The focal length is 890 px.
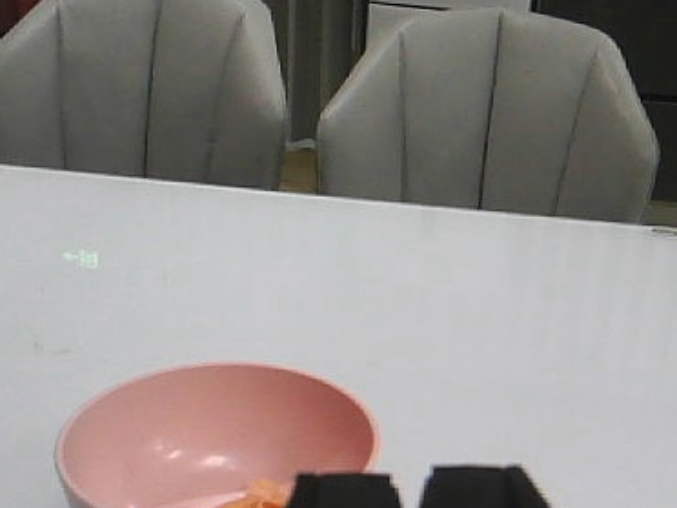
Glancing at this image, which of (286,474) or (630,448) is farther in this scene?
(630,448)

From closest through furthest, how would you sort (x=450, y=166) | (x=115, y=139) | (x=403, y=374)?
(x=403, y=374), (x=450, y=166), (x=115, y=139)

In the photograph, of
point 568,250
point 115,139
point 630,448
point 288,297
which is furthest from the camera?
point 115,139

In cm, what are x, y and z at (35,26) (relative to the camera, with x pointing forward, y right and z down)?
(138.4, -44.8, -33.6)

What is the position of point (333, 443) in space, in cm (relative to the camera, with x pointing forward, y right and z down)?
(42.1, -0.2, 9.0)

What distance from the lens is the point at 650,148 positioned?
3.945 feet

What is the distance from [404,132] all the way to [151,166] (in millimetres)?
414

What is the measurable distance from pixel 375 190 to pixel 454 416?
0.805 metres

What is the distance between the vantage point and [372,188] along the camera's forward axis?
4.284ft

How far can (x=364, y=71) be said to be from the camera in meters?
1.301

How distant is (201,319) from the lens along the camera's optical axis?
0.644 meters

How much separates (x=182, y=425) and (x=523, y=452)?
0.627ft

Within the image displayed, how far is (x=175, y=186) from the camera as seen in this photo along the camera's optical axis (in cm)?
95.1

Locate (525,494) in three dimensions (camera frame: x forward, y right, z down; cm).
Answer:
(10.1, 2.1, 2.8)

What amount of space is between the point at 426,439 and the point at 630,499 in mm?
115

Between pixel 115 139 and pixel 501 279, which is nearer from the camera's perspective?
pixel 501 279

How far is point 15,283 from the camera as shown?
688 mm

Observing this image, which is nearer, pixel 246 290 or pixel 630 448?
pixel 630 448

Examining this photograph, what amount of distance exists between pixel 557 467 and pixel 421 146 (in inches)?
35.27

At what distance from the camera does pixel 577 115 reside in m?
1.280

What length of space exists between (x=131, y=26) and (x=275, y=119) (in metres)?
0.301

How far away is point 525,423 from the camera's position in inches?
20.69

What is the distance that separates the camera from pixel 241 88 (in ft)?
4.413
